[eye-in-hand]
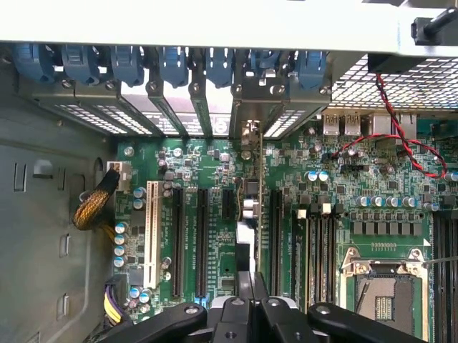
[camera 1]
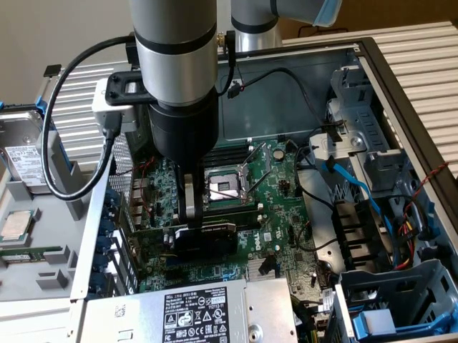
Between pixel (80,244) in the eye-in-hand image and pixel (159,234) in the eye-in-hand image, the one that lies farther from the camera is pixel (159,234) in the eye-in-hand image.
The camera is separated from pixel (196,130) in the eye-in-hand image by 220 millimetres.
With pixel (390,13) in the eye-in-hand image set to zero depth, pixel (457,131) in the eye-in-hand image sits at 132 millimetres.
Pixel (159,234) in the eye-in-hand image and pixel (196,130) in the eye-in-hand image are 91 millimetres apart.
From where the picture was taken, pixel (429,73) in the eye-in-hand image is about 145 millimetres away.
